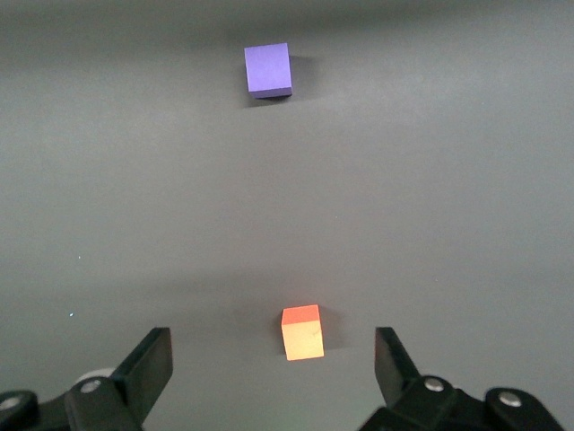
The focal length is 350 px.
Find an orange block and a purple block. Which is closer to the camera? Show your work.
Orange block: at (301, 321), depth ≈ 56.3 cm
Purple block: at (267, 67), depth ≈ 49.2 cm
Compare the depths: 49.2 < 56.3
Closer: purple block
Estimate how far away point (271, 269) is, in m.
0.600
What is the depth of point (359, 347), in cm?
61.9
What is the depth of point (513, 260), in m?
0.580
